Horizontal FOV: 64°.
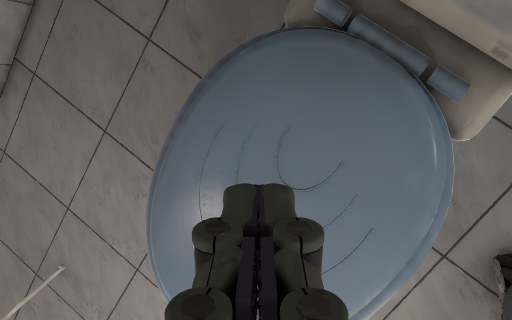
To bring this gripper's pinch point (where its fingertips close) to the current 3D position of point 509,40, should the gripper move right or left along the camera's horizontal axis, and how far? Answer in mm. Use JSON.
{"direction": "right", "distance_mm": 212}

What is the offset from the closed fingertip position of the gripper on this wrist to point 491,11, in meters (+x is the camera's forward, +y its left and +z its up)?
(0.159, -0.170, 0.133)

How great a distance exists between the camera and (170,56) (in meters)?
1.072

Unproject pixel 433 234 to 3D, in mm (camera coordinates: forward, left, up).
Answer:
(503, -218, -91)

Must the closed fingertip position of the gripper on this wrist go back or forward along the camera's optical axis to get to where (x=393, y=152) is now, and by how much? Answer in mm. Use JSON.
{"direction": "forward", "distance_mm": 339}

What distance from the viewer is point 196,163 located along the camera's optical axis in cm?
57.1

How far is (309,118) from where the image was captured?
19.78 inches

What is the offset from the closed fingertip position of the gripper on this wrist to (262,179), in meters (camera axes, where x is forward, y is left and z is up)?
(0.400, -0.008, 0.000)

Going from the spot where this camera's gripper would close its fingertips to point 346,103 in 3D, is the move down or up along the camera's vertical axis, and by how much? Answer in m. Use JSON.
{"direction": "up", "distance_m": 0.092}

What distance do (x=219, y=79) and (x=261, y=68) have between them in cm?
6.1

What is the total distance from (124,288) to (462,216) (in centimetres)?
97.2

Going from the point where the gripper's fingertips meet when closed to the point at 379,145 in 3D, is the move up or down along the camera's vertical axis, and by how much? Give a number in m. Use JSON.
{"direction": "up", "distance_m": 0.042}

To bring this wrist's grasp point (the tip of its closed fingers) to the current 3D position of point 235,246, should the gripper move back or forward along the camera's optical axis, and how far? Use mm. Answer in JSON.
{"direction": "back", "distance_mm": 26}

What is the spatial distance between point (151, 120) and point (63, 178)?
1.258 ft

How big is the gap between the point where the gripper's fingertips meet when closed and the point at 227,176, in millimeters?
420

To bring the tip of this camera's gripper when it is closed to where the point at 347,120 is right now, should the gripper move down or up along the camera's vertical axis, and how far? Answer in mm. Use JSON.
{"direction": "up", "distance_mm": 72}

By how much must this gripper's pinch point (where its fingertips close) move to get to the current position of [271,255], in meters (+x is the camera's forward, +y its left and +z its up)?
(-0.029, -0.003, 0.000)

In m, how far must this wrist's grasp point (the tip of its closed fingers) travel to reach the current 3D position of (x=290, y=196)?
0.017

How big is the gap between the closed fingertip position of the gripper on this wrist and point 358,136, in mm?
372

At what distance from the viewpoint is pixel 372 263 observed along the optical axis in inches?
20.03
